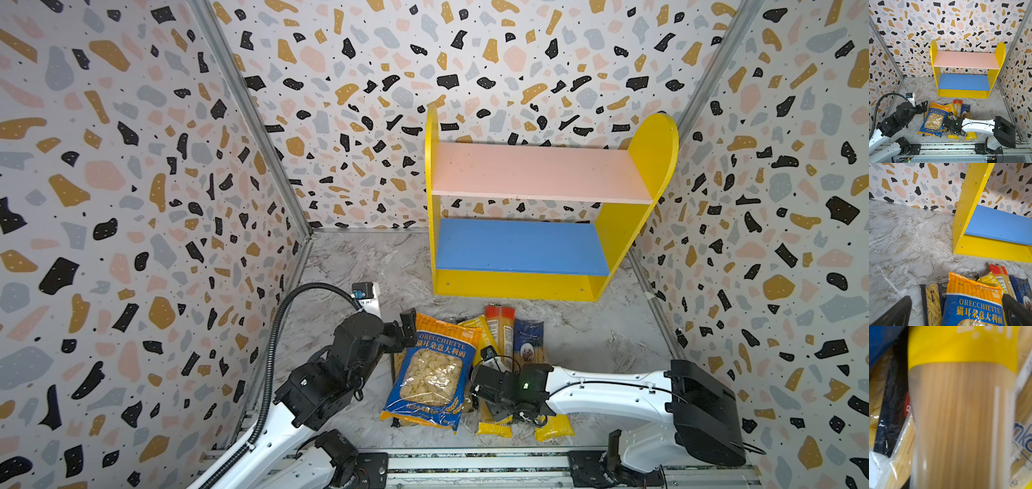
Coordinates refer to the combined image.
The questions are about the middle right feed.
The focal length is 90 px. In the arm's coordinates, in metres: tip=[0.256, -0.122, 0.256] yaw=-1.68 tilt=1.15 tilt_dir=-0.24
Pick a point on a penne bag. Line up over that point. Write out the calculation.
Penne bag: at (932, 301)
Going straight down, the gripper lands at: (935, 317)
Gap right in the picture: about -0.015 m
Gap up in the picture: about 0.036 m
Picture right, in the arm's axes = (cos(yaw), sin(yaw)) = (cos(-1.68), sin(-1.68)) = (-0.109, -0.994)
Picture up, in the arm's axes = (-sin(yaw), cos(yaw)) = (0.994, -0.109)
Move = gap right * picture right + gap up * picture up = -0.015 * (-0.109, -0.994) + 0.036 * (0.994, -0.109) = (0.037, 0.011) m
Goal = tip + move = (0.256, -0.122) + (0.037, 0.011) = (0.293, -0.111) m
Distance to move = sqrt(0.037^2 + 0.011^2) = 0.039 m
Already lined up (within 0.02 m)? 0.039 >= 0.02, so no
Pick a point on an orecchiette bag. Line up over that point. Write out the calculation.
Orecchiette bag: at (969, 304)
Going straight down, the gripper lands at: (935, 317)
Gap right in the picture: about 0.072 m
Gap up in the picture: about 0.022 m
Picture right, in the arm's axes = (cos(yaw), sin(yaw)) = (cos(-1.68), sin(-1.68)) = (-0.109, -0.994)
Picture up, in the arm's axes = (-sin(yaw), cos(yaw)) = (0.994, -0.109)
Move = gap right * picture right + gap up * picture up = 0.072 * (-0.109, -0.994) + 0.022 * (0.994, -0.109) = (0.014, -0.074) m
Goal = tip + move = (0.256, -0.122) + (0.014, -0.074) = (0.270, -0.196) m
Distance to move = sqrt(0.014^2 + (-0.074)^2) = 0.075 m
Already lined up (within 0.02 m)? 0.075 >= 0.02, so no
